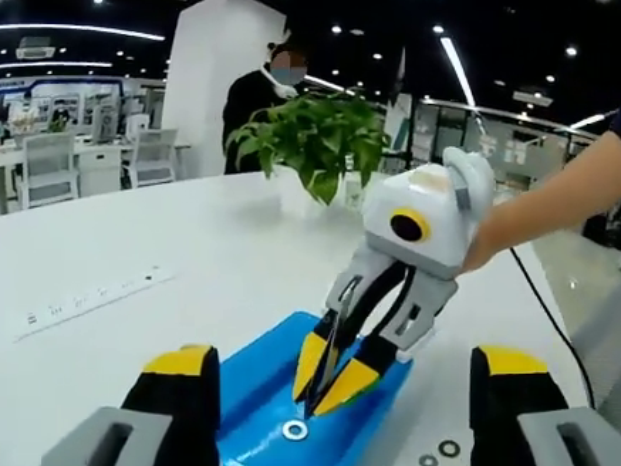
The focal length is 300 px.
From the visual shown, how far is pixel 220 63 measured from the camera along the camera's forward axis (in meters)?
2.748

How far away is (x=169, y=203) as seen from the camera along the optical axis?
0.774 metres

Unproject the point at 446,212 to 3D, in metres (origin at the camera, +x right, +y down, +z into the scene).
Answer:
(0.081, -0.012, 0.165)

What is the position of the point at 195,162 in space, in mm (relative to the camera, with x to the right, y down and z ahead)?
(-1256, -737, 3014)

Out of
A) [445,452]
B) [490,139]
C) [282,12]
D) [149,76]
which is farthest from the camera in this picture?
[149,76]

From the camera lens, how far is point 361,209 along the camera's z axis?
2.893 ft

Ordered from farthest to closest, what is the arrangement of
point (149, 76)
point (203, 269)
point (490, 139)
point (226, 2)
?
point (149, 76)
point (490, 139)
point (226, 2)
point (203, 269)

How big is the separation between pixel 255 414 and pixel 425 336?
0.502 ft

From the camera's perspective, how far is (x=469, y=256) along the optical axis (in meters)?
0.227

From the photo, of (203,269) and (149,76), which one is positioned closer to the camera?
(203,269)

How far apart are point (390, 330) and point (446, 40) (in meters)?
4.350

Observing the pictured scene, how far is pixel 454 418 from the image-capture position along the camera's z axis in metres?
0.211

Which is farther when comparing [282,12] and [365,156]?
[282,12]

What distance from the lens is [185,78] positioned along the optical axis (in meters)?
2.938

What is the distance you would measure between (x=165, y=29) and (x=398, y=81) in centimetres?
418.2

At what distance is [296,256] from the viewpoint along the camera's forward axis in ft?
1.760

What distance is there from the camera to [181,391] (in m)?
0.074

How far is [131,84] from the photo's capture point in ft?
15.553

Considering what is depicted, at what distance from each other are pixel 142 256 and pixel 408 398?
455 mm

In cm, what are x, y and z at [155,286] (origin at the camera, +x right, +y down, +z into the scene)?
(-22.4, 7.9, 38.8)

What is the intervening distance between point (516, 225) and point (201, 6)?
156.12 inches

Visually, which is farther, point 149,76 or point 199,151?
point 149,76

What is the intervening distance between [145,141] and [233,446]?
2788 millimetres
